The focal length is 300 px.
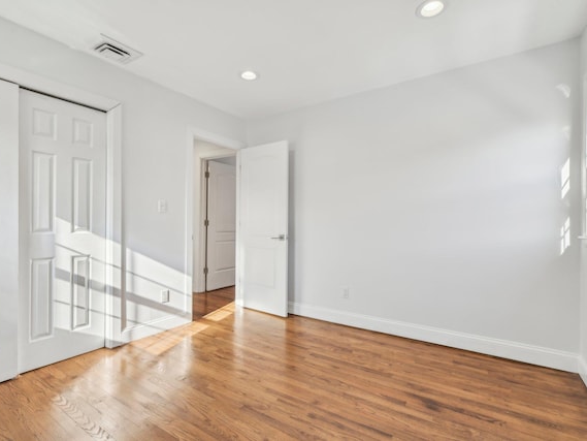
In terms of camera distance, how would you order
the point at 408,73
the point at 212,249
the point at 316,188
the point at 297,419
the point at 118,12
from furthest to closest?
the point at 212,249
the point at 316,188
the point at 408,73
the point at 118,12
the point at 297,419

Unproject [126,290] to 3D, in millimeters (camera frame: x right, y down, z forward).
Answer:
(-1585, 666, 2883)

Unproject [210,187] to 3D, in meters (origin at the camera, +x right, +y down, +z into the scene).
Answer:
(-1.37, -0.55, 5.04)

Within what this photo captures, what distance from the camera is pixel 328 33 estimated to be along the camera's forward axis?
90.5 inches

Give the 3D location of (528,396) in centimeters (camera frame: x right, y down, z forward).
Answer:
(157, 117, 198)

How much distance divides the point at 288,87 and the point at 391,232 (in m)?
1.89

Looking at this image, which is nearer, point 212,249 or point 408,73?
point 408,73

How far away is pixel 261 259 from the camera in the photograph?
3910 mm

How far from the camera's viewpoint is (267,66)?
9.20 ft

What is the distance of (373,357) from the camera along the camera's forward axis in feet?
8.41

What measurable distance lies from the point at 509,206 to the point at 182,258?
323 centimetres

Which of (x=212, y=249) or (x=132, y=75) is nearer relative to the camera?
(x=132, y=75)

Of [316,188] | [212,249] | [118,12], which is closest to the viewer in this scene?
[118,12]

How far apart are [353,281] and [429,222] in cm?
104

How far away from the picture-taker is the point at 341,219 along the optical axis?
3.45m

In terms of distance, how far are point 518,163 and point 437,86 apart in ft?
3.38

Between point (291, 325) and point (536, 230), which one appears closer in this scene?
point (536, 230)

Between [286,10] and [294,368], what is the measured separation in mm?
2611

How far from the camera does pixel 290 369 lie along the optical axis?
7.72 ft

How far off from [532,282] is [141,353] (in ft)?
11.0

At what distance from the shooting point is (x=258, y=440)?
5.19ft

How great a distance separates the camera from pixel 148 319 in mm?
3049

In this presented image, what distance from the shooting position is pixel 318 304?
11.9 ft
